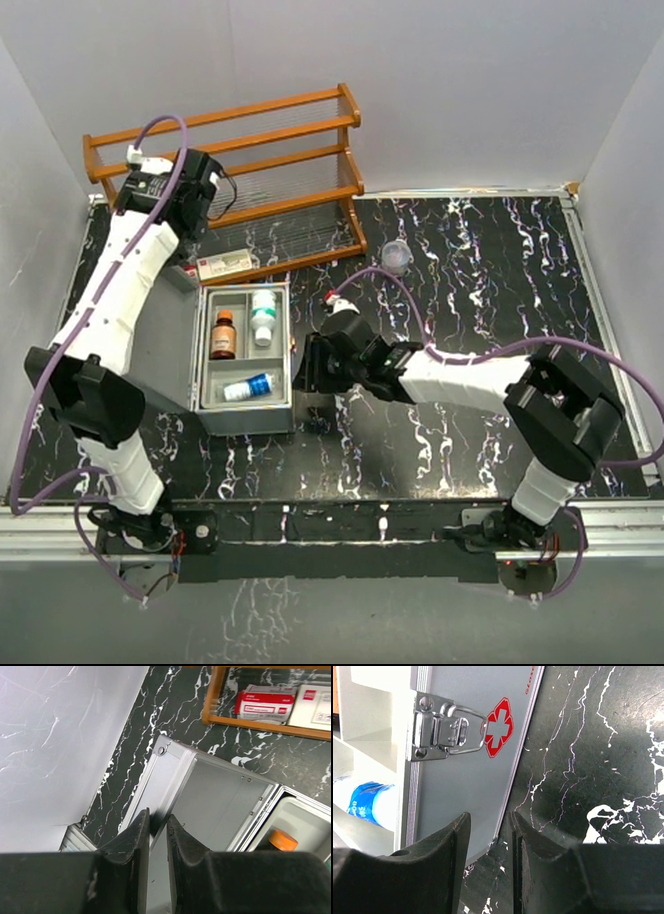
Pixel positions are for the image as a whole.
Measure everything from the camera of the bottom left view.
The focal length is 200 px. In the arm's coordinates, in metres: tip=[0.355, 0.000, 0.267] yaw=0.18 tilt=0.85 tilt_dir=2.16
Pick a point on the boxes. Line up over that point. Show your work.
Boxes: at (263, 703)
Where the gripper would land: (159, 817)
Offset right in the picture: about 0.070 m
Offset up in the picture: about 0.132 m
Picture right, in the arm's axes = (cos(yaw), sin(yaw)) = (cos(0.18), sin(0.18)) = (0.984, 0.179)
Picture up, in the arm's axes = (-sin(yaw), cos(yaw)) = (-0.179, 0.984)
Move = offset right * picture right + offset up * picture up = 0.070 * (0.984, 0.179) + 0.132 * (-0.179, 0.984) = (0.045, 0.142) m
Goal = tip + move = (0.355, 0.000) + (0.045, 0.142) = (0.400, 0.142) m
Length of the move = sqrt(0.045^2 + 0.142^2) = 0.149 m
Lined up before the move (within 0.02 m)? 0.149 >= 0.02, so no
